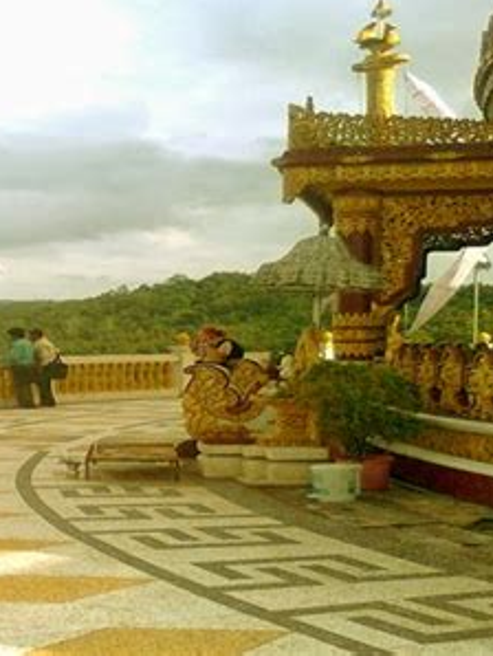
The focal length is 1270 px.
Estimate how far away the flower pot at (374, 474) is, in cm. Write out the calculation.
Edge pixels: (376, 453), (376, 491)
True size ≈ 31.8 cm
Apparent size = 491 - 453 = 38 px
Distance = focal length * true size / apparent size = 1270 * 31.8 / 38 = 1062.8 cm
